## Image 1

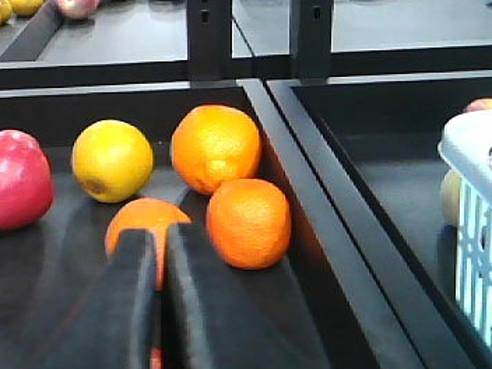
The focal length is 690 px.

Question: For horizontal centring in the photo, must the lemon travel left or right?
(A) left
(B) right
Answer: B

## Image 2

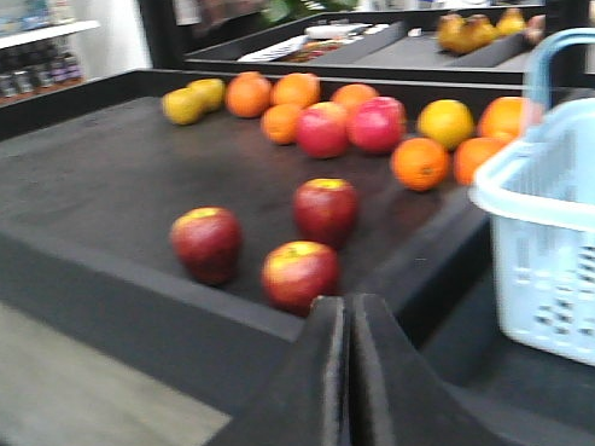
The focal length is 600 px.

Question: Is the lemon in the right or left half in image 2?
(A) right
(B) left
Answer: B

